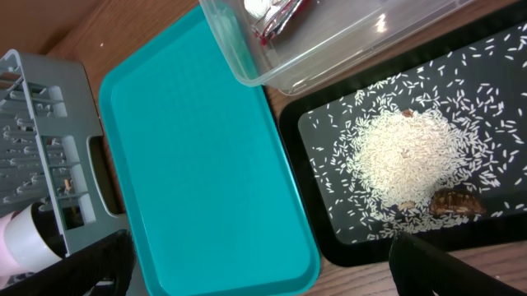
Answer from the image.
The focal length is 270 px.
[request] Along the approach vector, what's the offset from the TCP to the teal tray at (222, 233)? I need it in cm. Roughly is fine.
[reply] Still 23 cm.
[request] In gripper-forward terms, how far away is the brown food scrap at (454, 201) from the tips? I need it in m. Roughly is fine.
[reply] Estimated 0.14 m.
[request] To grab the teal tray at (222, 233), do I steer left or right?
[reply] Left for the teal tray at (222, 233).
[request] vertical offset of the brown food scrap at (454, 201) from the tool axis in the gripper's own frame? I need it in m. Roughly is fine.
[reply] It's 0.08 m down in the gripper's frame.
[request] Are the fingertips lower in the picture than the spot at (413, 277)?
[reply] No.
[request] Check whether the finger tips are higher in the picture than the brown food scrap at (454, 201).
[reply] No.
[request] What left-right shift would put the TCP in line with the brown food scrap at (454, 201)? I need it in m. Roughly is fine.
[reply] About 0.19 m right, I think.
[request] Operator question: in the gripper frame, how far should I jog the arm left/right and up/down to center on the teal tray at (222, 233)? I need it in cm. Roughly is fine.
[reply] Move 6 cm left and 20 cm down.
